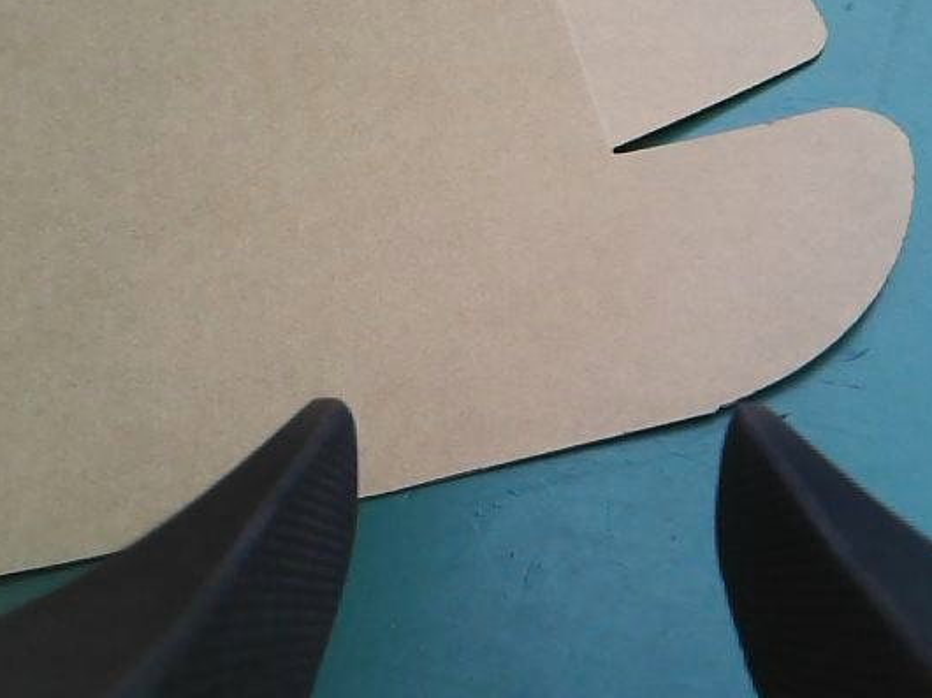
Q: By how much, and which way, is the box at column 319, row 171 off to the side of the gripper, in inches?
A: It comes to 3.0 in left.
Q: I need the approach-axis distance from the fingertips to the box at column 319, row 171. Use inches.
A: About 7.7 in along the axis.
